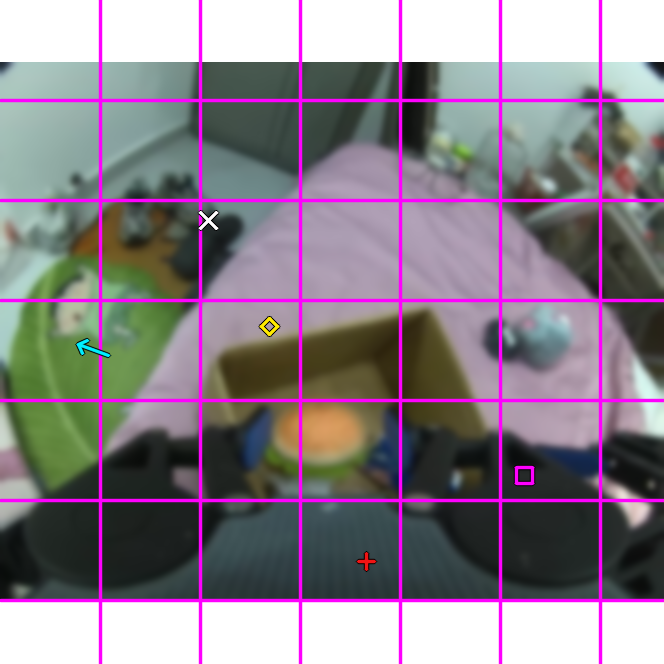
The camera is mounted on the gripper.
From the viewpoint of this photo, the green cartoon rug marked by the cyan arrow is 603 millimetres away.
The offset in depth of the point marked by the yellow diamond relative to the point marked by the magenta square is 215 millimetres.
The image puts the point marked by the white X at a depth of 868 millimetres.
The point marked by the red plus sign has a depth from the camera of 44 millimetres.
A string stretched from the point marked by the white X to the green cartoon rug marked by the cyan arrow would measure 538 millimetres.
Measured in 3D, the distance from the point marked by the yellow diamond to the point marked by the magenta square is 243 millimetres.
